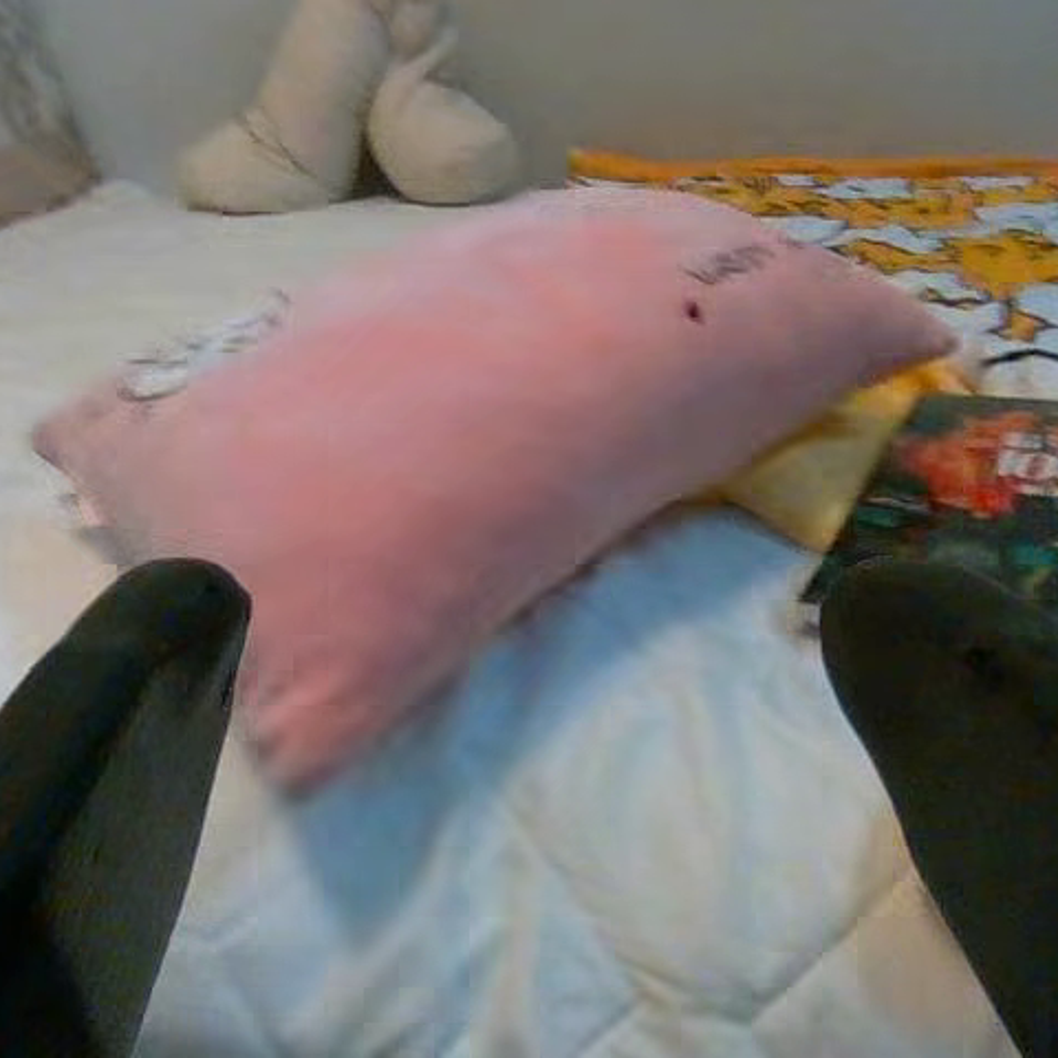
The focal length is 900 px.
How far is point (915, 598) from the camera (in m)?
0.088
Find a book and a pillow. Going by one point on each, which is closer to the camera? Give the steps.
Book: at (1043, 497), depth: about 40.9 cm
Pillow: at (470, 422), depth: about 31.4 cm
Depths: 31.4 < 40.9
Closer: pillow
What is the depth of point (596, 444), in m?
0.333
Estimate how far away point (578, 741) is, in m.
0.345
